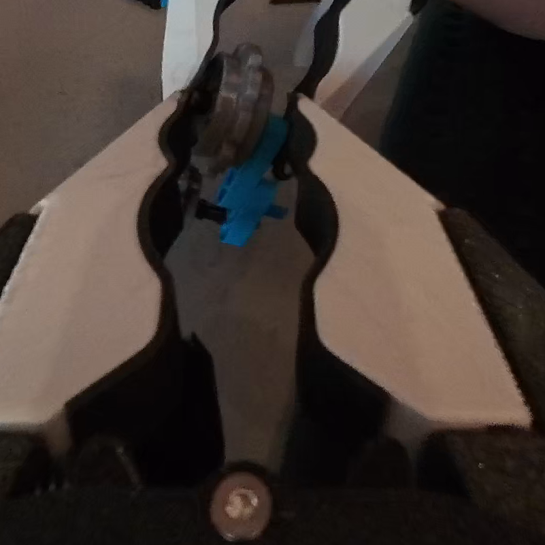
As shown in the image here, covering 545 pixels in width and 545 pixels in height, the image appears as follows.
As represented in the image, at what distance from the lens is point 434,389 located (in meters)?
0.072

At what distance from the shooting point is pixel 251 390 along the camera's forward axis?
0.219m

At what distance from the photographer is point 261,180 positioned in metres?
0.167

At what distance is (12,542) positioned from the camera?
0.179 ft

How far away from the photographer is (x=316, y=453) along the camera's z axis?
7.65 inches

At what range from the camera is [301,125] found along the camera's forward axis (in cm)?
12.0
